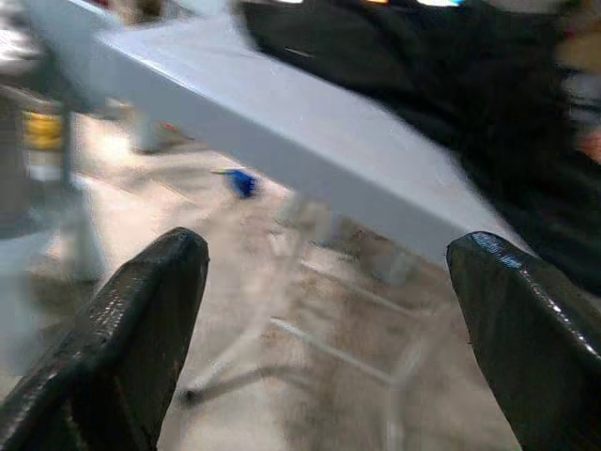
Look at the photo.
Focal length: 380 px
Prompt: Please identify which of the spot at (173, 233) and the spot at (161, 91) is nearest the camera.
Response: spot at (173, 233)

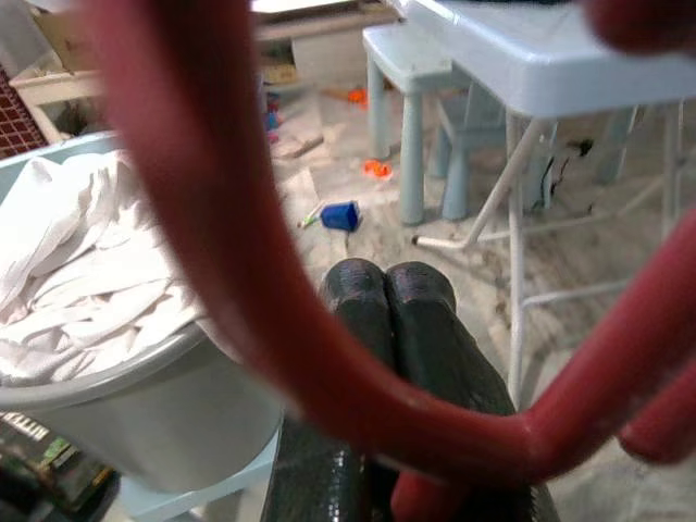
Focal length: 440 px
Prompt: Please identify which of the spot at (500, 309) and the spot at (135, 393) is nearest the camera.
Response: spot at (135, 393)

